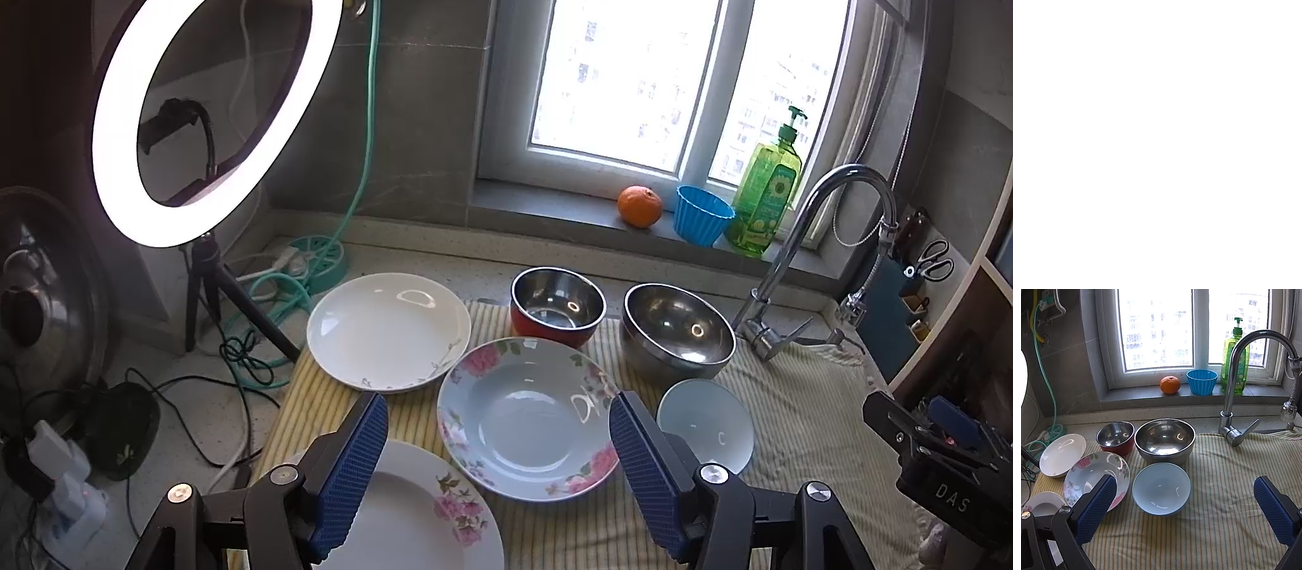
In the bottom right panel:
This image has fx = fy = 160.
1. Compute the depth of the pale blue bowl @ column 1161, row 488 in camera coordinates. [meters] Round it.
Around 0.31 meters.
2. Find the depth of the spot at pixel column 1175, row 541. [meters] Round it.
Approximately 0.25 meters.
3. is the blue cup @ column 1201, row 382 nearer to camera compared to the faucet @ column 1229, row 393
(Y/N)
N
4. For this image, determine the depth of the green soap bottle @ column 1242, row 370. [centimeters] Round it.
Roughly 49 centimeters from the viewpoint.
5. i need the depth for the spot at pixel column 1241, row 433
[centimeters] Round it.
Around 39 centimeters.
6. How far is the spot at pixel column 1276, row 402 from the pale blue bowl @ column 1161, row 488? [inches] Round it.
Estimated: 22 inches.
